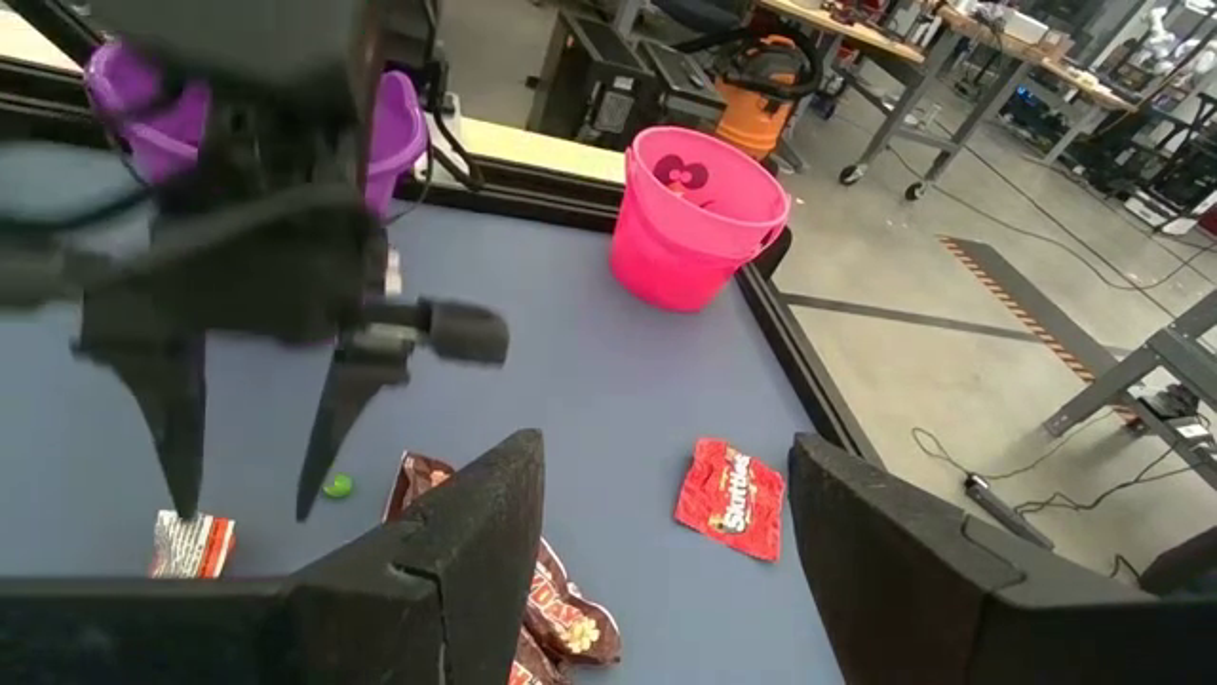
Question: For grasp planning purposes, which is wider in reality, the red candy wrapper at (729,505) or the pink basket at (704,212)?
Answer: pink basket

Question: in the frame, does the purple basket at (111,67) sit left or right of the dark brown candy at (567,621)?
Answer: left

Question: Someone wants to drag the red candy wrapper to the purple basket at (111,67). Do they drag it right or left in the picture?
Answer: left

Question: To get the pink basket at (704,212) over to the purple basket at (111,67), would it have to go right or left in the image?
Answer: left

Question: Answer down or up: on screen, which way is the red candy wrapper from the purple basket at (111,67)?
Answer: down

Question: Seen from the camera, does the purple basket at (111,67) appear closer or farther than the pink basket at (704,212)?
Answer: closer

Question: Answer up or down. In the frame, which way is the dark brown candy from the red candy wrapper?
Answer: down

